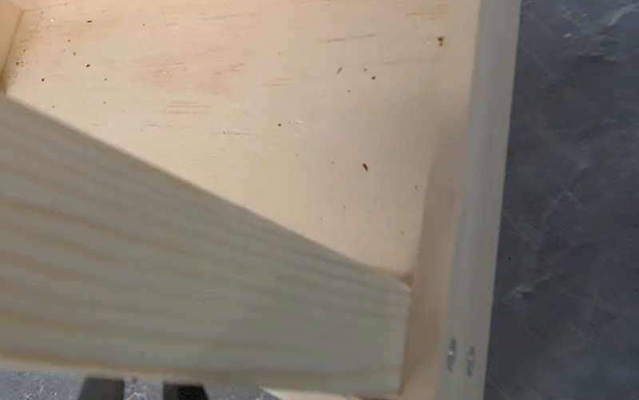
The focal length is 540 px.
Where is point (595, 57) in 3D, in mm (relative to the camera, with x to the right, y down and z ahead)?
(70, -38, 171)

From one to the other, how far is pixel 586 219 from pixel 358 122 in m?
0.062

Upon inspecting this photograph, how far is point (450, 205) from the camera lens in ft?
0.465

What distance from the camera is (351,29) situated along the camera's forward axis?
0.200 meters

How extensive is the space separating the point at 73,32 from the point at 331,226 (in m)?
0.196

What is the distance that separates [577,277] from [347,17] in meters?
0.098

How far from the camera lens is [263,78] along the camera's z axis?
0.693ft

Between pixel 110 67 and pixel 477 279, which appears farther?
pixel 110 67

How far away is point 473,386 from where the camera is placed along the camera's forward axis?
15.6cm

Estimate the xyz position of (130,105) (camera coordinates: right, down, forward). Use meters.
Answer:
(-0.088, -0.041, 0.243)

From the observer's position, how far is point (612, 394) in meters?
0.155

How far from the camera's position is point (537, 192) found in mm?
170

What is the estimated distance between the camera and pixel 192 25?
0.236 meters

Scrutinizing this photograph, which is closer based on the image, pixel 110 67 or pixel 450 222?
pixel 450 222

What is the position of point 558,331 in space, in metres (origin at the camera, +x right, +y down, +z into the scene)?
(0.053, 0.027, 0.162)

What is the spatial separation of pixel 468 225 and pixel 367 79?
0.063 m

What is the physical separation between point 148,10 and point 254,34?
0.237 ft

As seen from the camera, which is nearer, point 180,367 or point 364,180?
point 180,367

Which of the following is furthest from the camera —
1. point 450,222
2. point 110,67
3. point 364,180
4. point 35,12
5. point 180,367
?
point 35,12

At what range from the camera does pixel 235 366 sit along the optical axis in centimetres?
8.6

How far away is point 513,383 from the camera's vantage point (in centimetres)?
16.3

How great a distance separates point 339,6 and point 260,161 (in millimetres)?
61

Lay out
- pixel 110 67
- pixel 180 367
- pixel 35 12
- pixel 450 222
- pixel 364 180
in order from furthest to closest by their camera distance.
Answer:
pixel 35 12 > pixel 110 67 > pixel 364 180 > pixel 450 222 > pixel 180 367
